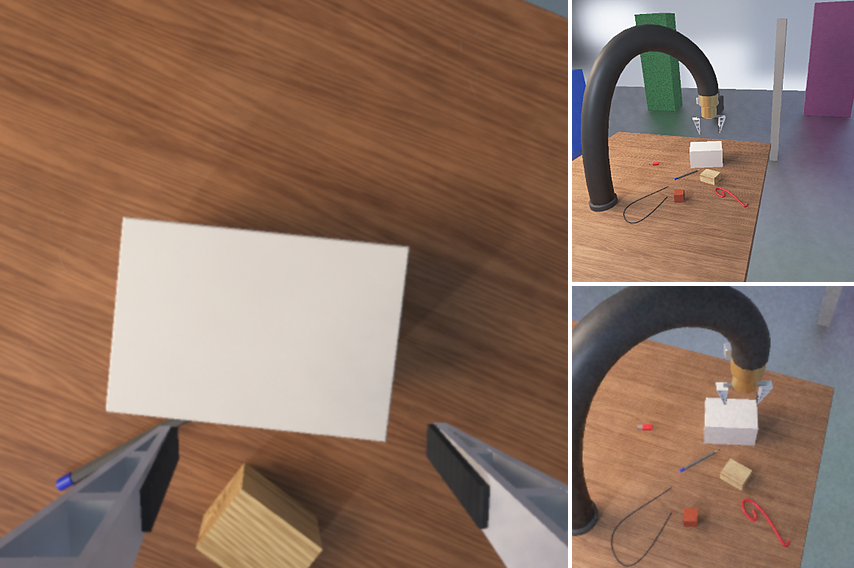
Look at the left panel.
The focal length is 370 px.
* **the box at (255, 328) distance from lens (centimetres):** 17.2
* **the pencil at (105, 457) distance from lens (centimetres):** 24.4
* **the block at (260, 535) distance from lens (centimetres):** 22.9
